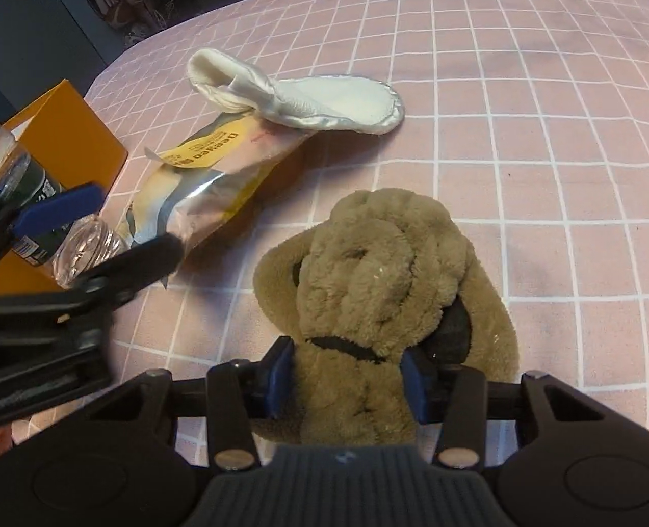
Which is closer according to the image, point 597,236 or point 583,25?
point 597,236

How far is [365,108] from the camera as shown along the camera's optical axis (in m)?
0.240

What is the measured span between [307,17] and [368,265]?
402mm

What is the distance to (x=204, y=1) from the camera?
1.815ft

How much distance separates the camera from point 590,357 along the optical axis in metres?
0.145

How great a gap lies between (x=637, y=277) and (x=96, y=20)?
305.2 cm

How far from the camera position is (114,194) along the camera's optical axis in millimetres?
334

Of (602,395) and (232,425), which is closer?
(232,425)

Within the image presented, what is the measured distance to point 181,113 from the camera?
0.363 m

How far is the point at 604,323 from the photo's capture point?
149 mm

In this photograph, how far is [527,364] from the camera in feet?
0.508

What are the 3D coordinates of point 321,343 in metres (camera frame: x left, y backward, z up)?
(0.001, -0.120, -0.025)

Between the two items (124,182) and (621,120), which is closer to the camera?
(621,120)

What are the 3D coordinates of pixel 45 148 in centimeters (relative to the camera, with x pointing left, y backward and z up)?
(24.4, -25.5, 9.8)

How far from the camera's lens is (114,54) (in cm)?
216.2

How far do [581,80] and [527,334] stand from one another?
0.706 feet

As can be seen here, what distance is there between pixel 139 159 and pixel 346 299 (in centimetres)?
32.2

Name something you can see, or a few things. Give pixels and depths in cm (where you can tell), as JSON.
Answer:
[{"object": "brown plush toy", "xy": [385, 262], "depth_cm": 11.6}, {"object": "white fabric slipper", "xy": [303, 99]}, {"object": "silver-and-yellow foil packet", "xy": [211, 175], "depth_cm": 18.3}]
